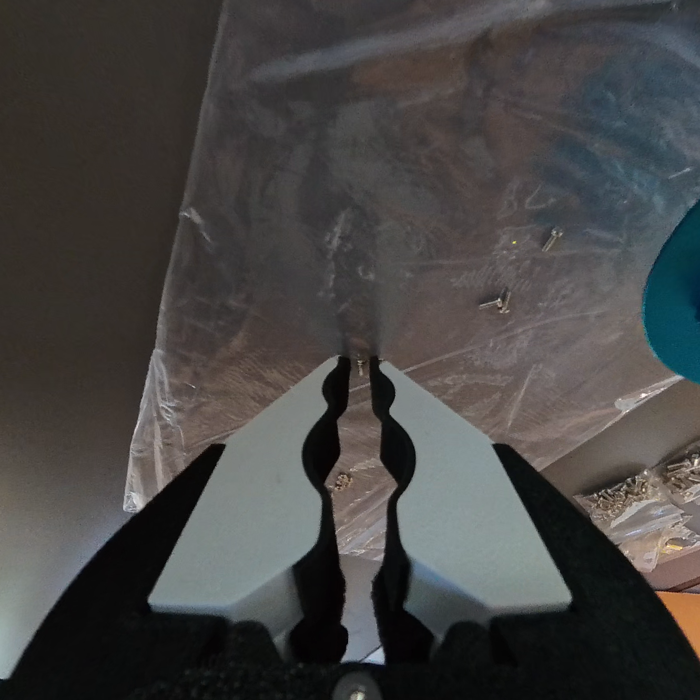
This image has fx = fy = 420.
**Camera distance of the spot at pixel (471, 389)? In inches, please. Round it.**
Around 6 inches.

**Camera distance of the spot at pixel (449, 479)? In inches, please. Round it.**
3 inches.

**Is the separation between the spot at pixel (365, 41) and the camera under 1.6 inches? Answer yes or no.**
no

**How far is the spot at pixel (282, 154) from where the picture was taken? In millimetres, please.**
111 millimetres.

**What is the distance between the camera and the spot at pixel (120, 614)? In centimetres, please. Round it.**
I'd say 6 centimetres.

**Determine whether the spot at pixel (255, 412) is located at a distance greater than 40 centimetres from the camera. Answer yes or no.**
no

